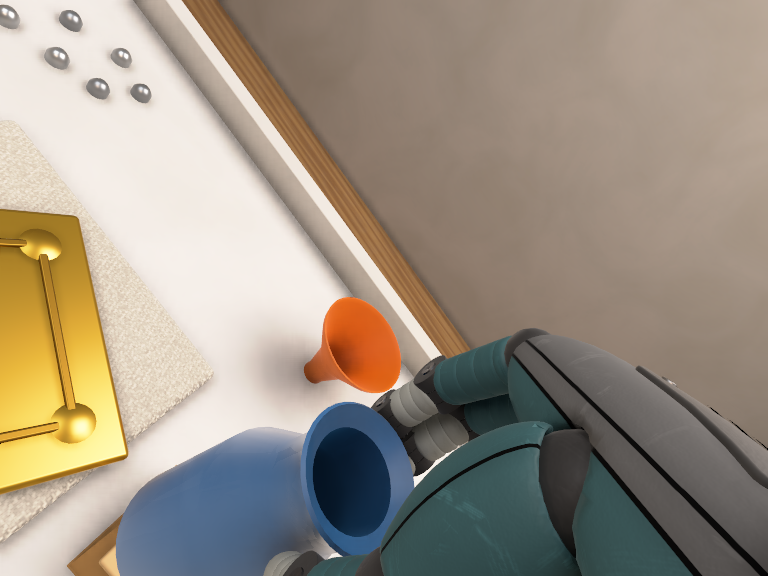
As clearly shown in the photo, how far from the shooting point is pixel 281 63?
7.109ft

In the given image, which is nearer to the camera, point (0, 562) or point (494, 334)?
point (0, 562)

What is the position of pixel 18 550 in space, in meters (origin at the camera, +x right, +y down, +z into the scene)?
(-0.243, 0.175, 0.318)

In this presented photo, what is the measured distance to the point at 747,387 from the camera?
1903 mm

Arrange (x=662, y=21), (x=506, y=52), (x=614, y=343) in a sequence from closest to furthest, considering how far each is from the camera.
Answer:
(x=662, y=21) < (x=506, y=52) < (x=614, y=343)

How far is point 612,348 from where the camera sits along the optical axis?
6.779 feet

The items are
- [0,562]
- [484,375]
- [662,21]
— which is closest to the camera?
[484,375]

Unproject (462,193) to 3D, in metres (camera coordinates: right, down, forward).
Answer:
(0.339, -0.408, 2.064)

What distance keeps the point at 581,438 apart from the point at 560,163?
196.4 cm

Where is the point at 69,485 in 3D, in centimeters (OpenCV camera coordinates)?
(-22.6, 14.2, 34.3)

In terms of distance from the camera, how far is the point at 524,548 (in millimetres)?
69

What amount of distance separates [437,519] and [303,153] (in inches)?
84.78

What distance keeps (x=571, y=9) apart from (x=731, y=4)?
46.7 centimetres

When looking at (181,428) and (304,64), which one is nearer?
(181,428)

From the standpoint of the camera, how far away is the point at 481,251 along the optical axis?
213.5 cm

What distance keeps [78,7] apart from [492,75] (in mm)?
1555

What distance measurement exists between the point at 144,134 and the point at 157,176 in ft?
0.191

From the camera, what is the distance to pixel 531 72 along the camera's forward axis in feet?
5.811

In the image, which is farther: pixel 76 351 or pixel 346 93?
pixel 346 93

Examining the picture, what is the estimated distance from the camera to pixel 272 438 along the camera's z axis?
0.493ft

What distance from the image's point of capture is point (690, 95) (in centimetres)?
160.5

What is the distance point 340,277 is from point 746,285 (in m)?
1.763

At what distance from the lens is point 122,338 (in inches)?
16.38
